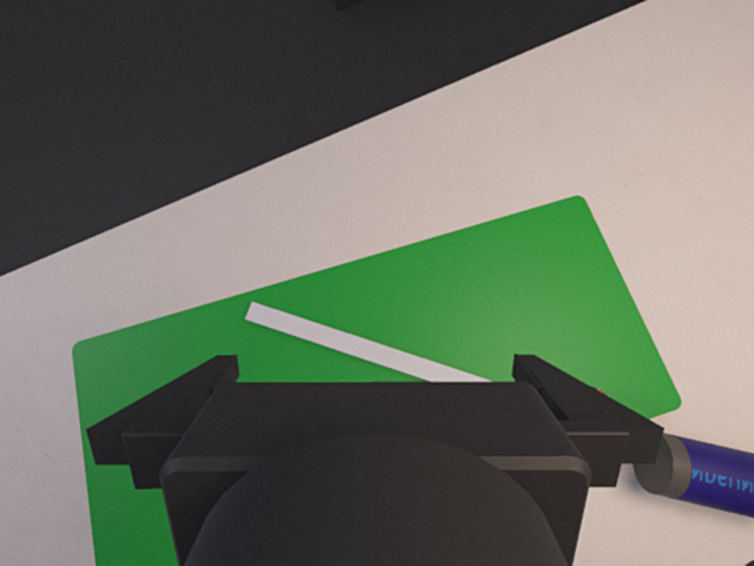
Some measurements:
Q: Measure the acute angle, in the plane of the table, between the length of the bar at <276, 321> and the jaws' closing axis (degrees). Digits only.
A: 18
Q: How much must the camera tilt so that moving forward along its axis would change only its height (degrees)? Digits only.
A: 14
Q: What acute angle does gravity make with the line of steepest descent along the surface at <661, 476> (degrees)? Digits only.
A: 0
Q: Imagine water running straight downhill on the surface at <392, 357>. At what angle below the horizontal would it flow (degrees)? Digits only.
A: 0
